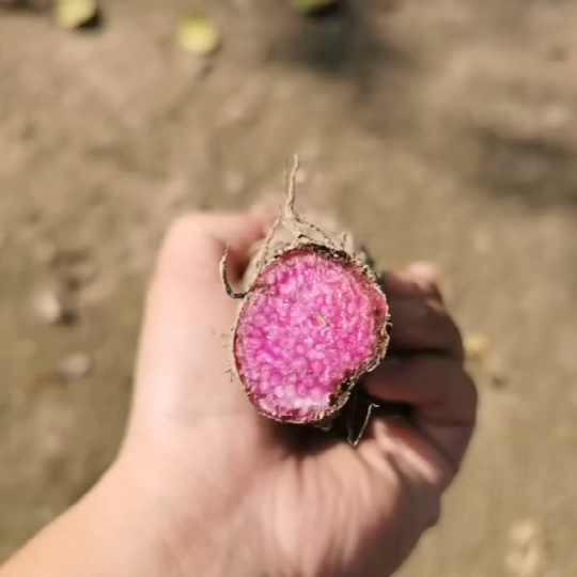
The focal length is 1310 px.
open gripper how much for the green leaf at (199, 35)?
25 mm.
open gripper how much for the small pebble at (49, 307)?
20 mm.
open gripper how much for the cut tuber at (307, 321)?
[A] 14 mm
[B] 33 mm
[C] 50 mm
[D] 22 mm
[C] 50 mm
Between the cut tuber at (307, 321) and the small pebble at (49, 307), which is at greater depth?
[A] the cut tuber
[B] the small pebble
[B] the small pebble
